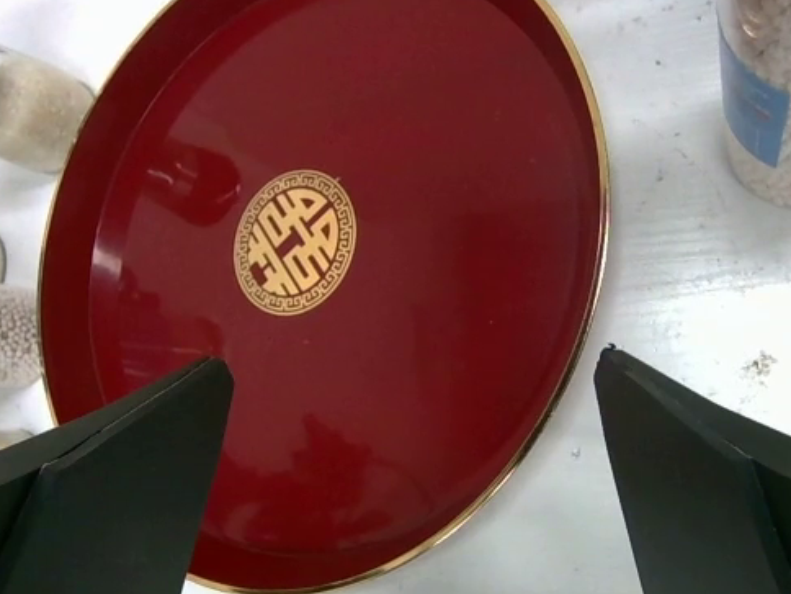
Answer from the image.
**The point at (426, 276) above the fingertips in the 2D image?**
Yes

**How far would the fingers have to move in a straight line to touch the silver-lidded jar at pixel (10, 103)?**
0.320 metres

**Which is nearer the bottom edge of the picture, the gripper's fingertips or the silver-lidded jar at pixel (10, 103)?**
The gripper's fingertips

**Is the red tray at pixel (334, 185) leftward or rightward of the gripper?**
Left

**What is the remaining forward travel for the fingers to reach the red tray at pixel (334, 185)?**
0.148 metres

